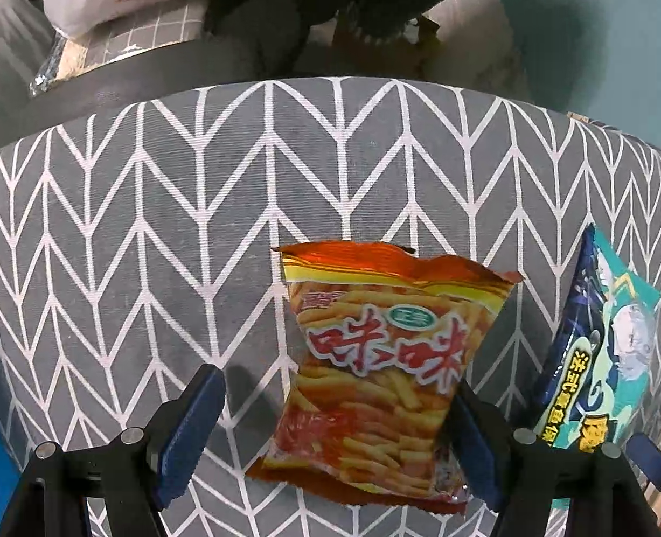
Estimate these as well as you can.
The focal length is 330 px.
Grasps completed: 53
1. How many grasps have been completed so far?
A total of 53 grasps have been completed.
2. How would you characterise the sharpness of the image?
The image is slightly soft, although the main objects remain clearly discernible.
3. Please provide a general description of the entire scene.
A black gripper is positioned around an orange snack bag with large red and white characters on its front. A teal and dark blue packet lies to the right, and both rest on a grey surface with a white zigzag line pattern. Further items, including a pale bag, are partly visible in the background.
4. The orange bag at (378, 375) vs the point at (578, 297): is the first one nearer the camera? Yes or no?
Yes
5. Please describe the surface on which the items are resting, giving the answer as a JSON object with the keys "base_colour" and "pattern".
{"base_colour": "grey", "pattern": "white zigzag lines"}
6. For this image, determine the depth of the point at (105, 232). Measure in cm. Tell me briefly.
9.8 centimetres from the camera.
